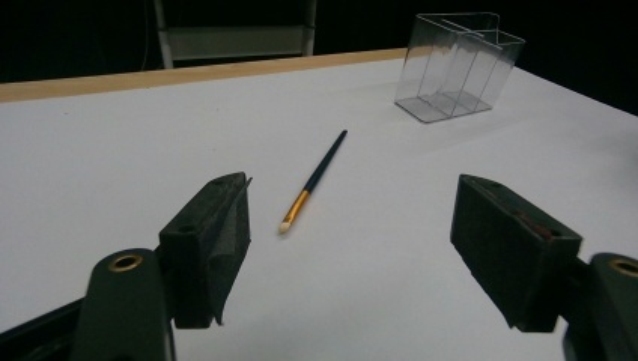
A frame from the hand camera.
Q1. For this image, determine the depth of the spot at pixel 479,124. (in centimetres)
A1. 39 centimetres

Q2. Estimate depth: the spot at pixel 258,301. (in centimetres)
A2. 18 centimetres

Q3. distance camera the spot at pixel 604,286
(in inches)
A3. 2 inches

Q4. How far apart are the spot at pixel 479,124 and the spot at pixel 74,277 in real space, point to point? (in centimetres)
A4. 41 centimetres

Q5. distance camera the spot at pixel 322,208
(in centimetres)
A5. 25 centimetres

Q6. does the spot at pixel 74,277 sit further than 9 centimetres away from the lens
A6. yes

